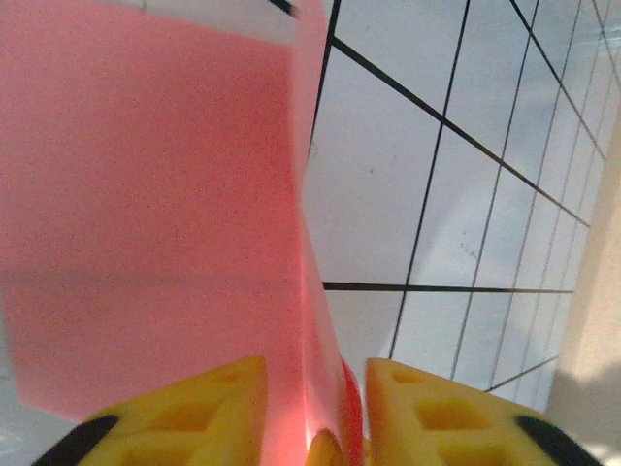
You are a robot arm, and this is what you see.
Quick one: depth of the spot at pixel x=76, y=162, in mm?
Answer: Around 98 mm.
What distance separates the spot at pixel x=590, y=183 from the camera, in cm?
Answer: Roughly 52.1 cm from the viewpoint.
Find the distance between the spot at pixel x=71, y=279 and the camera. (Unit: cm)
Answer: Roughly 10.3 cm.
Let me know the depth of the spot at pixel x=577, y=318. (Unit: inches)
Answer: It's about 23.8 in away.
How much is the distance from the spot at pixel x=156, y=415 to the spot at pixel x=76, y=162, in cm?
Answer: Around 6.9 cm.
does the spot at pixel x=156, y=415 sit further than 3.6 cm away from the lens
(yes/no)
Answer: Yes
